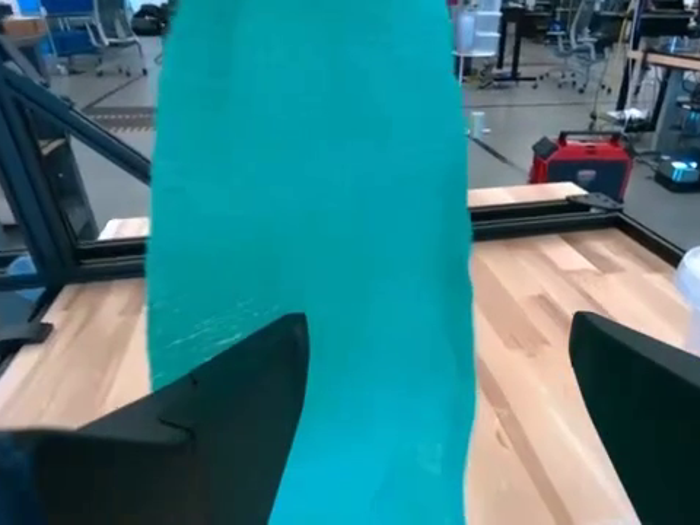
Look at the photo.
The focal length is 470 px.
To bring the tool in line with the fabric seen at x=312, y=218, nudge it left.
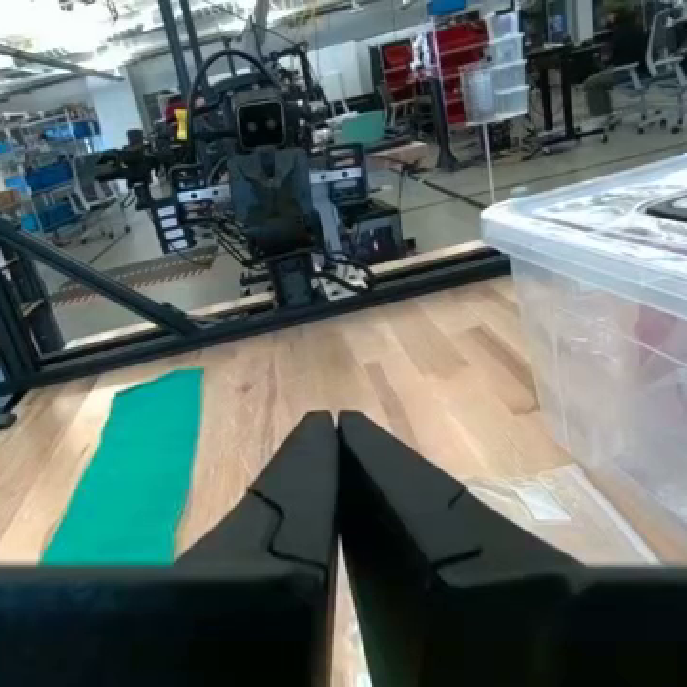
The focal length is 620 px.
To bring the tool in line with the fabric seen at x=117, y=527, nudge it left.
